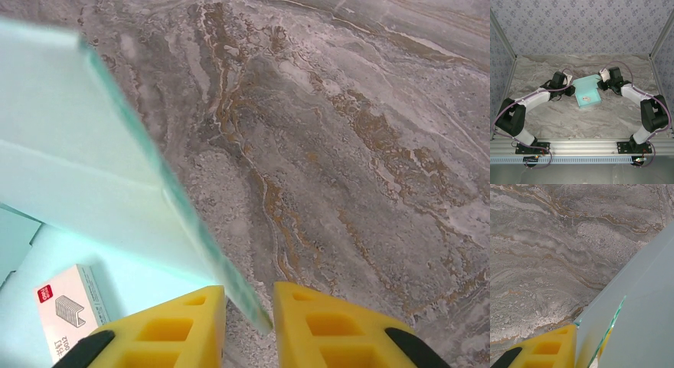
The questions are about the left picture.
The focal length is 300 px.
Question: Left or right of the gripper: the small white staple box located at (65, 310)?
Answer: Pretty sure it's left.

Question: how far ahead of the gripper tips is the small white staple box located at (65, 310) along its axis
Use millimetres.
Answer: Still 60 millimetres.

